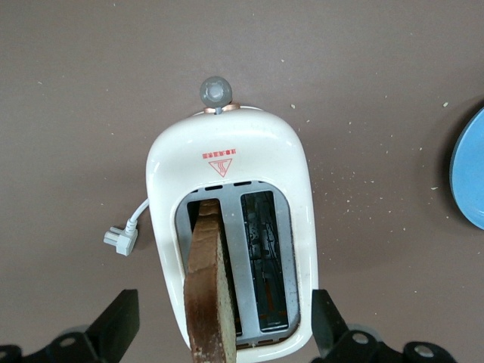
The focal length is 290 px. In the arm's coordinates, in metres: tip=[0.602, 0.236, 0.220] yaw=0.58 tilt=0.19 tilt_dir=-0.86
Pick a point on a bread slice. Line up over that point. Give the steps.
Bread slice: at (209, 310)
Going straight down, the gripper lands at: (229, 238)
Error right in the picture ≈ -0.010 m
Error up in the picture ≈ -0.011 m
Picture right, in the arm's axes = (cos(yaw), sin(yaw)) = (cos(0.58), sin(0.58)) = (0.836, 0.548)
Picture up, in the arm's axes = (-sin(yaw), cos(yaw)) = (-0.548, 0.836)
Move = error right · picture right + error up · picture up = -0.010 · (0.836, 0.548) + (-0.011) · (-0.548, 0.836) = (-0.002, -0.015) m
New position = tip + move = (0.602, 0.236) + (-0.002, -0.015) = (0.600, 0.221) m
Distance to move = √((-0.002)² + (-0.015)²) = 0.015 m
Lined up before the move (within 0.02 m)? 0.015 < 0.02, so yes
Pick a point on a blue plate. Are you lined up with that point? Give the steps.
Blue plate: at (467, 156)
Going straight down, the gripper lands at: (229, 238)
Error right in the picture ≈ 0.308 m
Error up in the picture ≈ 0.031 m
Picture right, in the arm's axes = (cos(yaw), sin(yaw)) = (cos(0.58), sin(0.58)) = (0.836, 0.548)
Picture up, in the arm's axes = (-sin(yaw), cos(yaw)) = (-0.548, 0.836)
Move = error right · picture right + error up · picture up = 0.308 · (0.836, 0.548) + 0.031 · (-0.548, 0.836) = (0.240, 0.195) m
New position = tip + move = (0.602, 0.236) + (0.240, 0.195) = (0.842, 0.431) m
Distance to move = √(0.240² + 0.195²) = 0.309 m
Lined up (within 0.02 m)? 0.309 ≥ 0.02, so no
